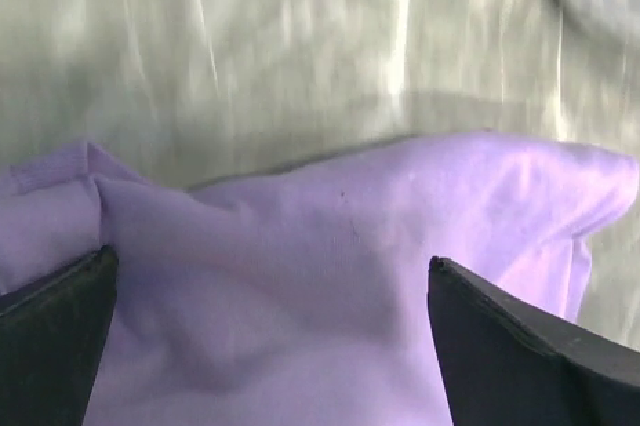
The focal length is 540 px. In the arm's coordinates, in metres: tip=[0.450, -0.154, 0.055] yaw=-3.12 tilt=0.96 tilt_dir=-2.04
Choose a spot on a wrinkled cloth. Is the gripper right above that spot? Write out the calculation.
Wrinkled cloth: pixel (268, 394)
Going straight down, the gripper lands at: (222, 250)
Offset right in the picture ~ 0.022 m
Offset up in the picture ~ -0.055 m
Picture right, in the arm's axes = (cos(yaw), sin(yaw)) = (cos(-3.12), sin(-3.12)) = (-1.000, -0.022)
Picture up, in the arm's axes = (-sin(yaw), cos(yaw)) = (0.022, -1.000)
Move = offset right * picture right + offset up * picture up = 0.022 * (-1.000, -0.022) + (-0.055) * (0.022, -1.000) = (-0.023, 0.055) m
New position = tip + move = (0.450, -0.154) + (-0.023, 0.055) = (0.427, -0.099) m
Length of the move = sqrt((-0.023)**2 + 0.055**2) = 0.060 m
Lined up (within 0.02 m)? 0.060 >= 0.02, so no
